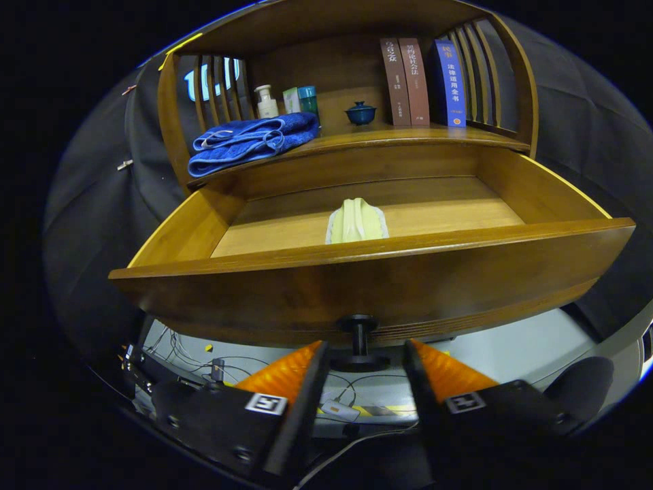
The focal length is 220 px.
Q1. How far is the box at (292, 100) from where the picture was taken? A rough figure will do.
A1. Approximately 16in.

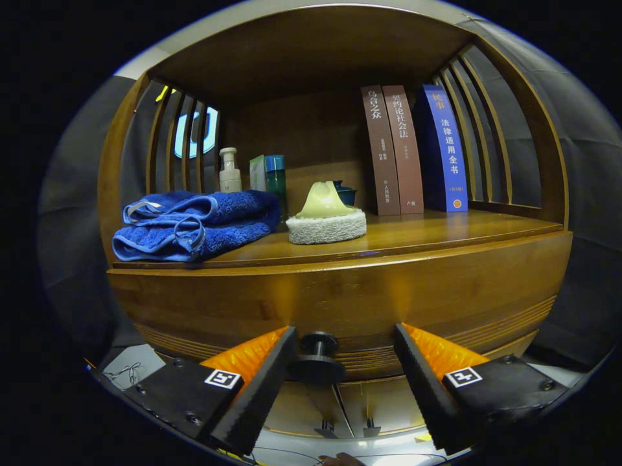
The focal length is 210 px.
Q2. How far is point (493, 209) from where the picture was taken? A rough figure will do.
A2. Approximately 9in.

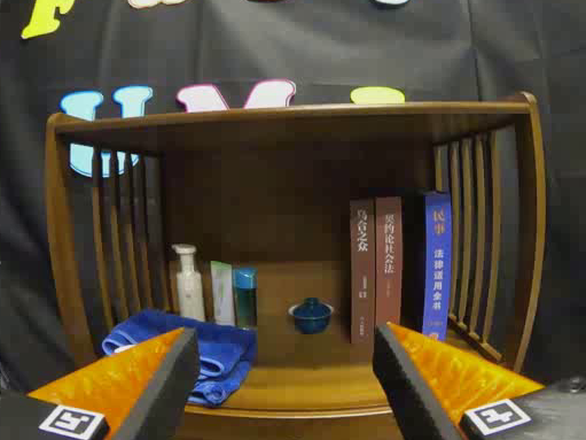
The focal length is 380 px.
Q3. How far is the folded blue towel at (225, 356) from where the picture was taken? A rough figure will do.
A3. Approximately 17in.

